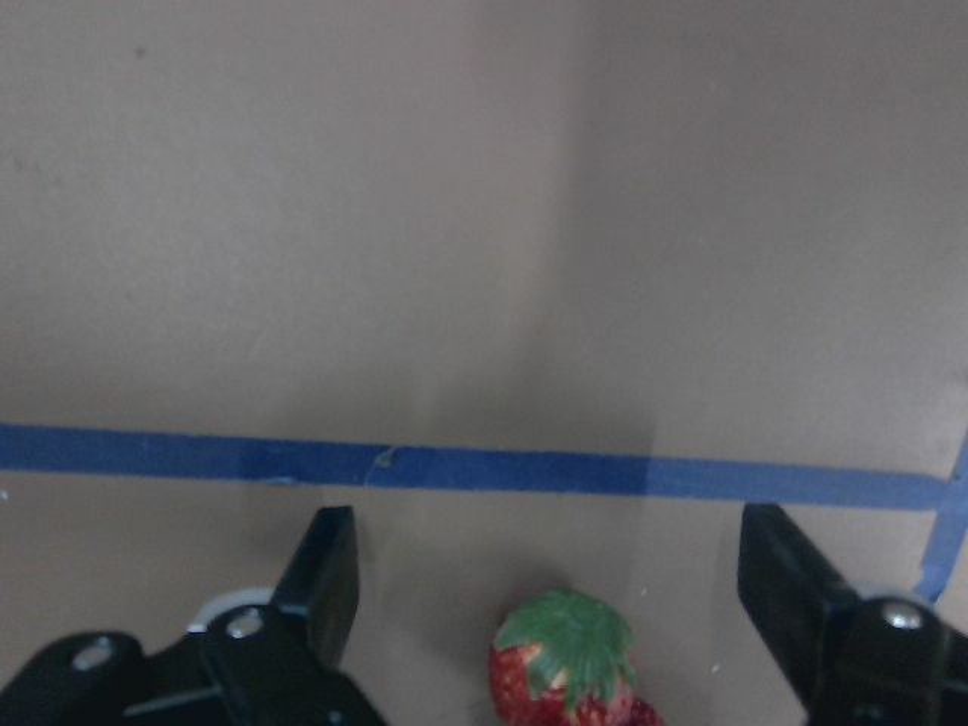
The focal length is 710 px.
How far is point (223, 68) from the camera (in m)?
0.122
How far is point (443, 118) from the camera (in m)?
0.129
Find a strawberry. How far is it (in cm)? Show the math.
Position in the image: (563, 672)
Opposite edges: (490, 657), (628, 657)
Size in pixels = 628 - 490 = 138 px
Actual size ≈ 2.9 cm
Distance from the camera = focal length × actual size / size in pixels = 710 × 2.9 / 138 = 14.9 cm
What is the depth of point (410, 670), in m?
0.164
